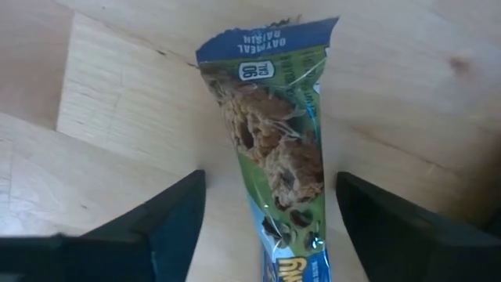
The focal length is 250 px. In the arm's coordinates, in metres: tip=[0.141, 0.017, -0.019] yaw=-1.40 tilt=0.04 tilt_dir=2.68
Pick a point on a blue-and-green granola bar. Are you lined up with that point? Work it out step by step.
Blue-and-green granola bar: pixel (279, 169)
Where the gripper would land: (274, 183)
Error right in the image ≈ -0.001 m
Error up in the image ≈ 0.018 m
Image right, in the arm's axes = (cos(yaw), sin(yaw)) = (cos(-1.40), sin(-1.40)) = (0.170, -0.985)
Image up, in the arm's axes = (-sin(yaw), cos(yaw)) = (0.985, 0.170)
Move = error right × image right + error up × image up = -0.001 × (0.170, -0.985) + 0.018 × (0.985, 0.170) = (0.018, 0.004) m
Goal = tip + move = (0.141, 0.017) + (0.018, 0.004) = (0.159, 0.021) m
Distance to move = √(0.018² + 0.004²) = 0.018 m
Lined up (within 0.02 m)? 0.018 < 0.02, so yes
